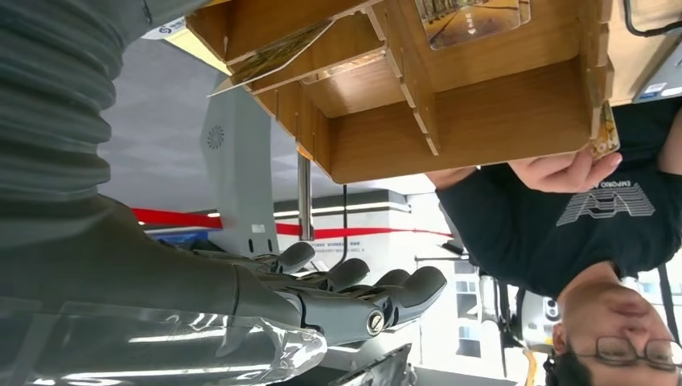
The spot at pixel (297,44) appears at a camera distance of 7.5 inches.
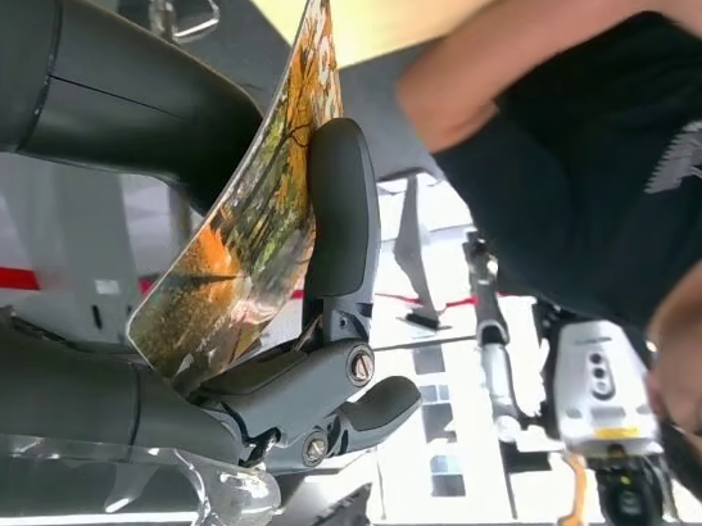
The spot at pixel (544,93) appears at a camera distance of 30.5 inches.
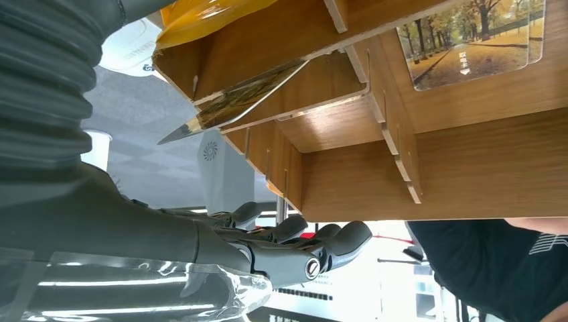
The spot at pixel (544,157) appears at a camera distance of 6.7 inches.
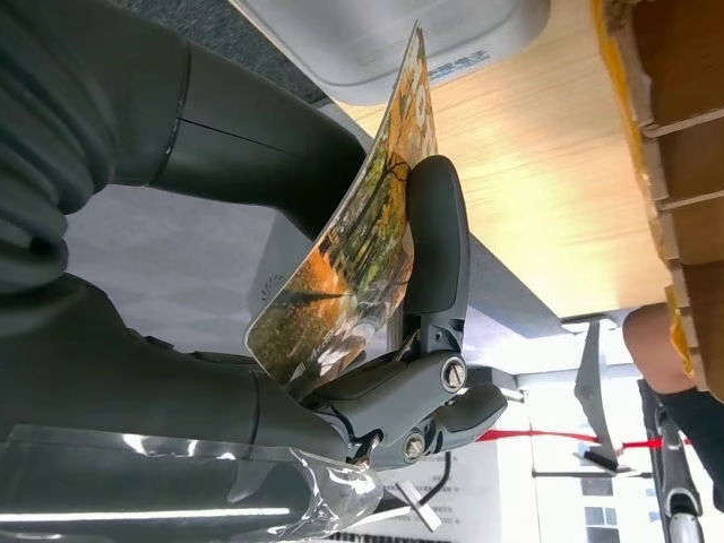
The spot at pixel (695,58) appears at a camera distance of 4.7 inches.
